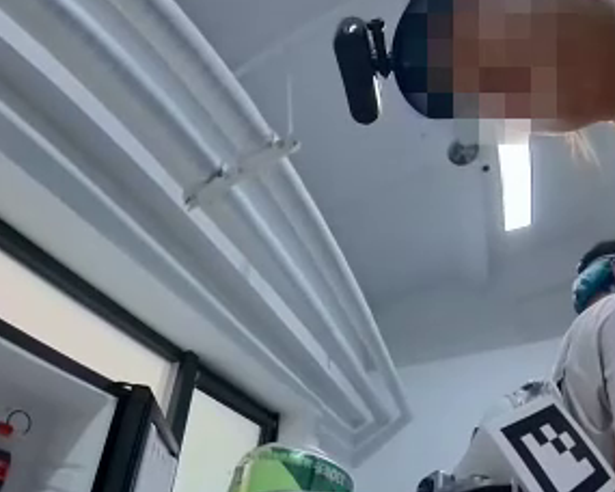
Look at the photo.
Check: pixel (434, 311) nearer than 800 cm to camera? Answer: yes
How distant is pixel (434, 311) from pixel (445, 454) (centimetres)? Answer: Roughly 133.9 cm in a straight line.
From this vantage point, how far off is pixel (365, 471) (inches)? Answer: About 91.8 in from the camera.
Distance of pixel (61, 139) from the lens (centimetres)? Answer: It's roughly 87.2 cm from the lens.
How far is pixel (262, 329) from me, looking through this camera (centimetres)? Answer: About 163.8 cm.
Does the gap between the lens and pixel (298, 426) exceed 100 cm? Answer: yes
